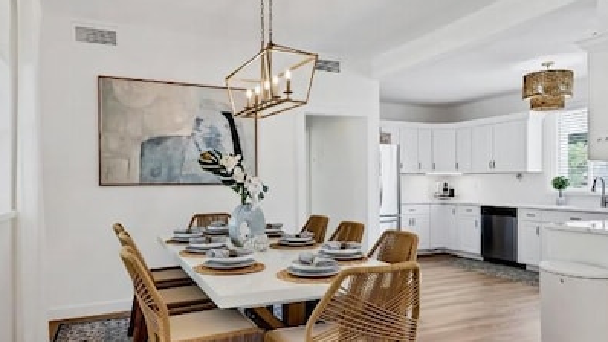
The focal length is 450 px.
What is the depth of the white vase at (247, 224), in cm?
284.0
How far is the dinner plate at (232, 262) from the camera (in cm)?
226.2
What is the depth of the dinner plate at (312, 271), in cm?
204.9
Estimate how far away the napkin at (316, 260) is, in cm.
222.9
